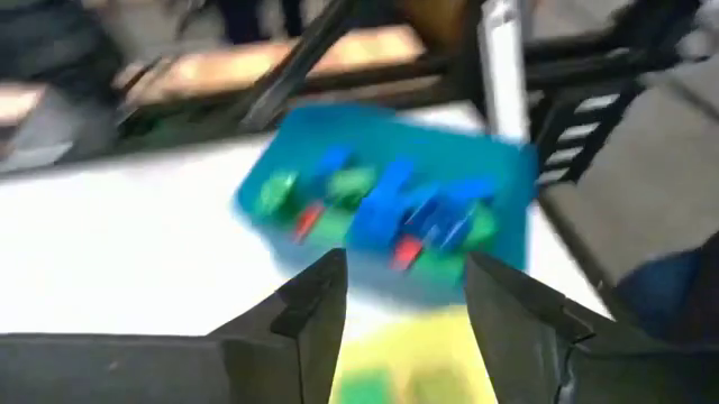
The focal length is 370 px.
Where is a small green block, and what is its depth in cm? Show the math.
Location: (365, 387)
Edges: (339, 387), (390, 387)
Span in the image = 390 - 339 = 51 px
Real span: about 2.8 cm
Depth = focal length * real span / span in the image = 370 * 2.8 / 51 = 20.3 cm
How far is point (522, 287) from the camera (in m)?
0.078
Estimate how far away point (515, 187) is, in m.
0.262
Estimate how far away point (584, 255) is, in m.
0.278
